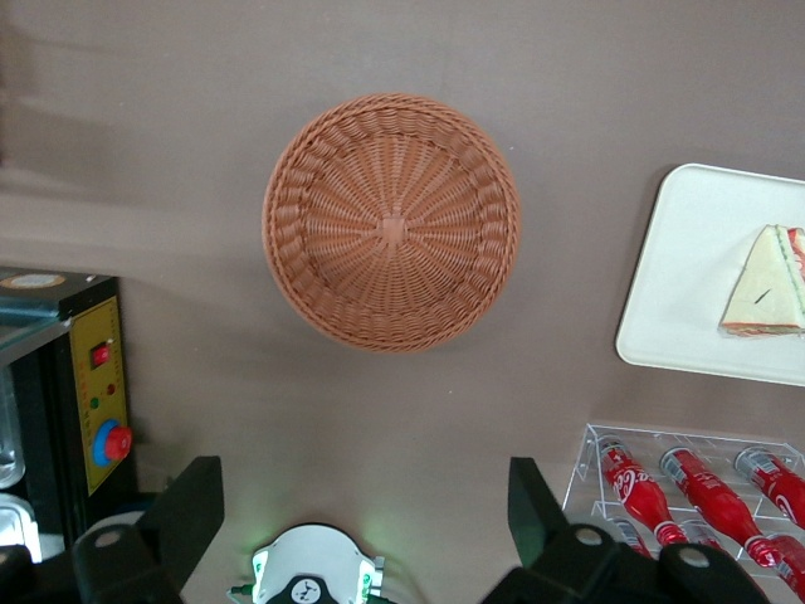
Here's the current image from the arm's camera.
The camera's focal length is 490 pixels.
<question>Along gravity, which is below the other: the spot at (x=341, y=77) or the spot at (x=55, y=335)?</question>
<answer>spot at (x=341, y=77)</answer>
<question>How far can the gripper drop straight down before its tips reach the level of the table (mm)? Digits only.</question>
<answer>470</answer>
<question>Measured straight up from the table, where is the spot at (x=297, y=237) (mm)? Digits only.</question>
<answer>20</answer>
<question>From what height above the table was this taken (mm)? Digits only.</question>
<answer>611</answer>
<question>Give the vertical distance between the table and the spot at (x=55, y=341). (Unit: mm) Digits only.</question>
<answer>126</answer>
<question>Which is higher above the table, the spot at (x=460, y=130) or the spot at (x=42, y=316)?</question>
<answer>spot at (x=42, y=316)</answer>
